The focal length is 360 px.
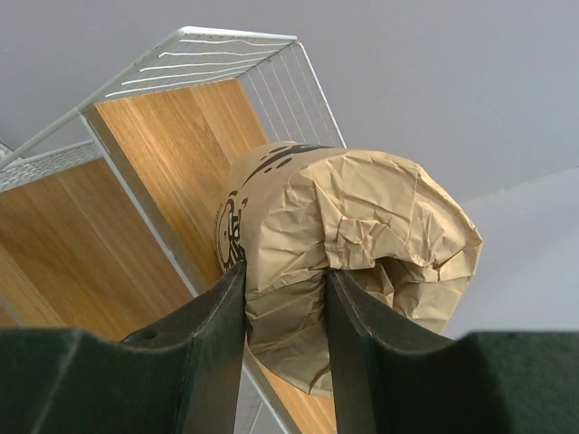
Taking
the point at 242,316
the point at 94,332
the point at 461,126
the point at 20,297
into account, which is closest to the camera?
the point at 242,316

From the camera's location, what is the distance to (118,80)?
169 mm

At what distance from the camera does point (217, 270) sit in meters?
0.223

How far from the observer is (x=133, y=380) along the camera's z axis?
0.047 meters

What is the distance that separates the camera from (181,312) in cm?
8.9

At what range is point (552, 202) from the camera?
49.2cm

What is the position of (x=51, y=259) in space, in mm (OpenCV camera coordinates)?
(-205, 33, 302)

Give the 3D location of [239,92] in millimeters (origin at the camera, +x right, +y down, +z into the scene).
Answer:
(-48, -121, 335)

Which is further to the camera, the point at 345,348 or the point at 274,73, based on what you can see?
the point at 274,73

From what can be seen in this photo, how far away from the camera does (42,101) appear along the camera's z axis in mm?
501

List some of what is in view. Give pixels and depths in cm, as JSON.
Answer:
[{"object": "tan roll", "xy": [362, 217], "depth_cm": 12.8}, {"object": "shelf", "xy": [172, 136], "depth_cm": 22.7}]

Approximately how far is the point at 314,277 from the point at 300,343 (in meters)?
0.027

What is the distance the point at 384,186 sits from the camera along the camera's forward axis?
12.9 cm

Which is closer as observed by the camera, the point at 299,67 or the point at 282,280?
the point at 282,280

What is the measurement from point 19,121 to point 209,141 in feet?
1.438

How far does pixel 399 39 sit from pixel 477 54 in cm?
10.1

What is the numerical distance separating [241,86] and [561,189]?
464 mm

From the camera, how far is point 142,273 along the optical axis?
0.379 m
